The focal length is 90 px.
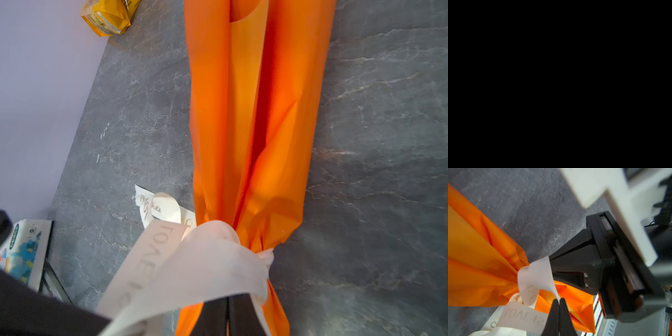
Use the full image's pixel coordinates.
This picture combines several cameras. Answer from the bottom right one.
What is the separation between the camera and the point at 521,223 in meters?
0.203

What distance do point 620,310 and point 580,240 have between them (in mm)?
64

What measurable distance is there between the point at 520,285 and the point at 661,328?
74.9cm

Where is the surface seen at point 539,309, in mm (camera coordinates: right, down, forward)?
(-33, 88, 155)

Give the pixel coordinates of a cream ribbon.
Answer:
(537, 272)

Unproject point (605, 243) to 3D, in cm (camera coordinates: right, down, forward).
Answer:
(4.0, -0.7, 8.5)

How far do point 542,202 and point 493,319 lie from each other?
248 mm

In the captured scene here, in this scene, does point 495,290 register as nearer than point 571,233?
Yes

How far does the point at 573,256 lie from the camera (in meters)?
0.093

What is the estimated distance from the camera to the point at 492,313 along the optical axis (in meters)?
0.167

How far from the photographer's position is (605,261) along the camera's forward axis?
75mm

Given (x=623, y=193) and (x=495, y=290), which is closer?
(x=623, y=193)

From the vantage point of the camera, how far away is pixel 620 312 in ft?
0.239

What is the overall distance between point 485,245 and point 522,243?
0.093 m

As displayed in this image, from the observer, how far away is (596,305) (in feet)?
0.965

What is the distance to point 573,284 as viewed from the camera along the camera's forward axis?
0.118 m

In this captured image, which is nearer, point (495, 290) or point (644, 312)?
point (644, 312)

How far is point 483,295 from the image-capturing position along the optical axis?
4.84 inches
